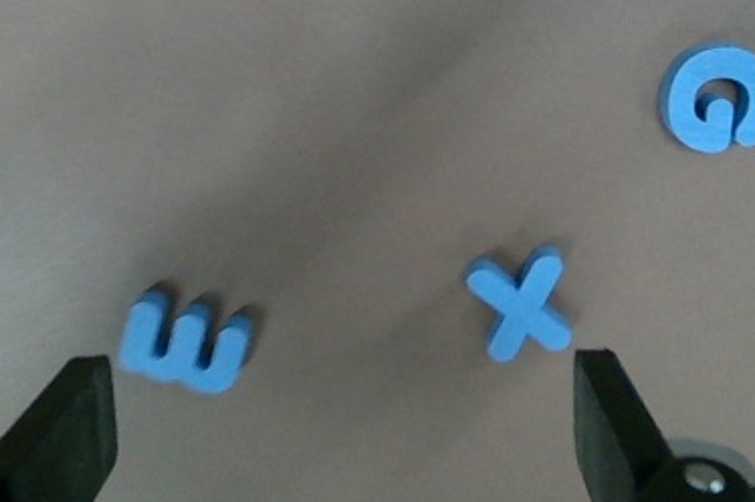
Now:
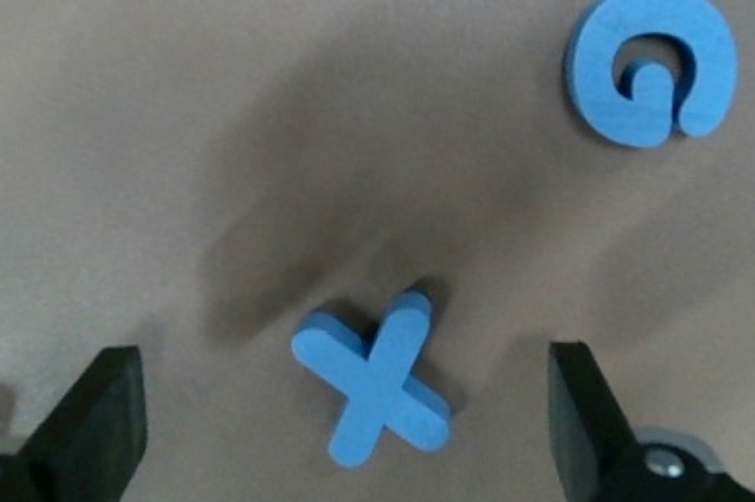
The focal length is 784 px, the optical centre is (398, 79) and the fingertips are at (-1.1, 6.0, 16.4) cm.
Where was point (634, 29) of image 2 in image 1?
[710, 75]
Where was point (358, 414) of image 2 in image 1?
[510, 326]
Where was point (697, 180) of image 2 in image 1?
[743, 173]
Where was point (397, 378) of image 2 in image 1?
[538, 303]
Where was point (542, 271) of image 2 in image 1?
[635, 231]
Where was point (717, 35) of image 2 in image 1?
out of view
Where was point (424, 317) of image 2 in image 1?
[558, 262]
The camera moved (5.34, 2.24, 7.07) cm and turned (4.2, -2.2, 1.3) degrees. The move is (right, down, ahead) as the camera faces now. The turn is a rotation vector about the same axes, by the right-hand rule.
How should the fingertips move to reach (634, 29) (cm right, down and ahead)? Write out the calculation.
Same point in image 1: (710, 75)
Lens distortion: small
Corrected for the turn = (710, 75) rotated by (-4.2, 2.2, -1.3) degrees = (747, 125)
Parallax in x = 747 - 634 = 113 px
Pixels from centre = 747 - 398 = 349 px
Depth = (focal length * move right - pixels from centre * move ahead) / parallax = (784 * 5.34 - 349 * 7.07) / 113 = (4186.56 - 2467.43) / 113 = 1719.13 / 113 = 15.2 cm
Right of the camera = (x - centre x) * depth / focal length = (634 - 398) * 15.2 / 784 = 4.6 cm
Down from the camera = (y - centre y) * depth / focal length = (29 - 79) * 15.2 / 784 = -1.0 cm
From the fingertips = (right, down, depth) - fingertips = (4.6, -1.0, 15.2) - (-1.1, 6.0, 16.4) = (5.7, -7.0, -1.2) cm
Between the fingers? no
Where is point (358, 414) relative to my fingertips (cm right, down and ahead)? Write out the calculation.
Same point in image 1: (510, 326)
Lens distortion: small
Corrected for the turn = (510, 326) rotated by (-4.2, 2.2, -1.3) degrees = (551, 390)
Parallax in x = 551 - 358 = 193 px
Pixels from centre = 551 - 398 = 153 px
Depth = (focal length * move right - pixels from centre * move ahead) / parallax = (784 * 5.34 - 153 * 7.07) / 193 = (4186.56 - 1081.71) / 193 = 3104.85 / 193 = 16.1 cm
Right of the camera = (x - centre x) * depth / focal length = (358 - 398) * 16.1 / 784 = -0.8 cm
Down from the camera = (y - centre y) * depth / focal length = (414 - 79) * 16.1 / 784 = 6.9 cm
From the fingertips = (right, down, depth) - fingertips = (-0.8, 6.9, 16.1) - (-1.1, 6.0, 16.4) = (0.3, 0.9, -0.3) cm
Between the fingers? yes
